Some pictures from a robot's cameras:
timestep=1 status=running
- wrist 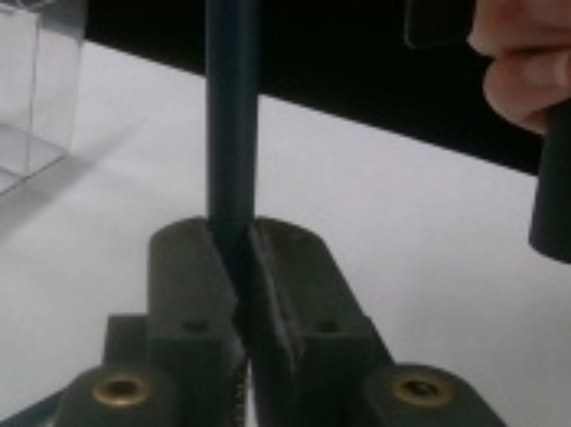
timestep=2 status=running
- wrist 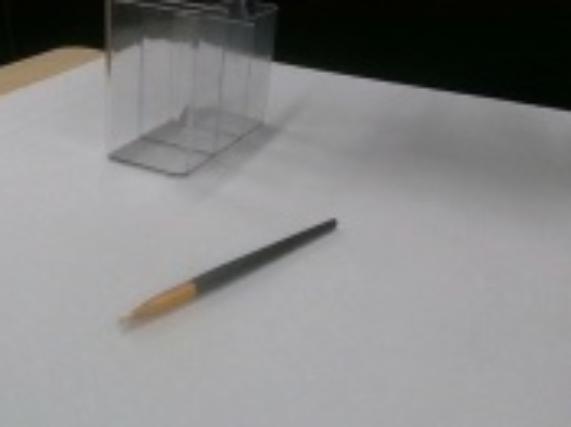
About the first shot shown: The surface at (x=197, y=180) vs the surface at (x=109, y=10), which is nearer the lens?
the surface at (x=197, y=180)
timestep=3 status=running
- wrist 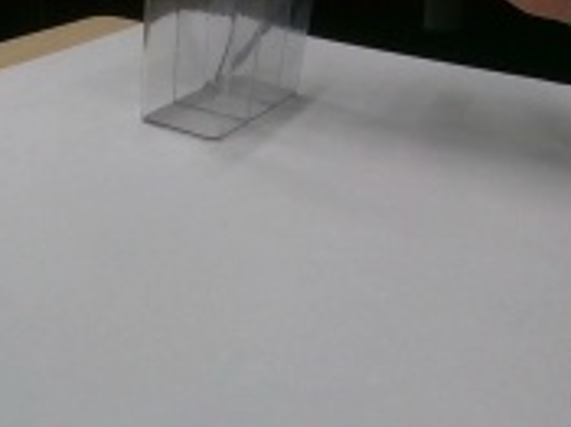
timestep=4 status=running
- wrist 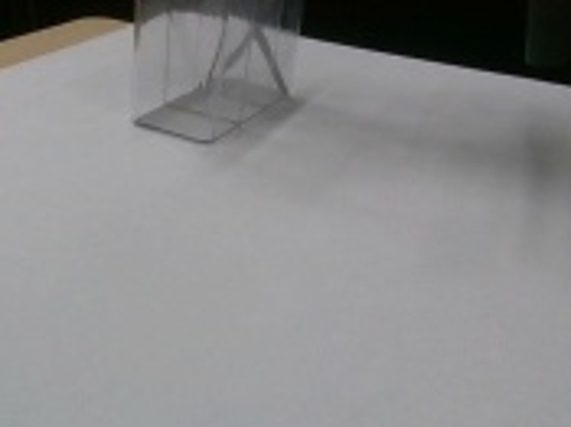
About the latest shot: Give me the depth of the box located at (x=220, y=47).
40.9 cm
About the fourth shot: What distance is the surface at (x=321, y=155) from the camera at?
44.1 cm
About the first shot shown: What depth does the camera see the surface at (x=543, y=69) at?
20.1 cm
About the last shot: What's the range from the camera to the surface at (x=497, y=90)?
60.3 cm
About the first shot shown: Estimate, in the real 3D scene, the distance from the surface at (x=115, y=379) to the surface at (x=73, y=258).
21.7 cm
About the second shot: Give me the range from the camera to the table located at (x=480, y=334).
32.1 cm
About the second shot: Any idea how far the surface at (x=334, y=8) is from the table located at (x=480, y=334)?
84.4 cm
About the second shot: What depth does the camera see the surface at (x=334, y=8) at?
108.5 cm
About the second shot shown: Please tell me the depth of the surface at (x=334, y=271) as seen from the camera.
35.2 cm
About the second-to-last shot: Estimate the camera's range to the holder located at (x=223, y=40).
41.3 cm
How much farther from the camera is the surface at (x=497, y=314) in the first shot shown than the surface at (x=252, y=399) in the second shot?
6.4 cm
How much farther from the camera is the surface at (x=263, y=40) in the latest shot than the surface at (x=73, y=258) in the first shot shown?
17.7 cm
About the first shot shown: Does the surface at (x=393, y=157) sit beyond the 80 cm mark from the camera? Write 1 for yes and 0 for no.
0
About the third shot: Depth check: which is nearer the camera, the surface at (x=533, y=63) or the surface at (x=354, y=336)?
the surface at (x=354, y=336)
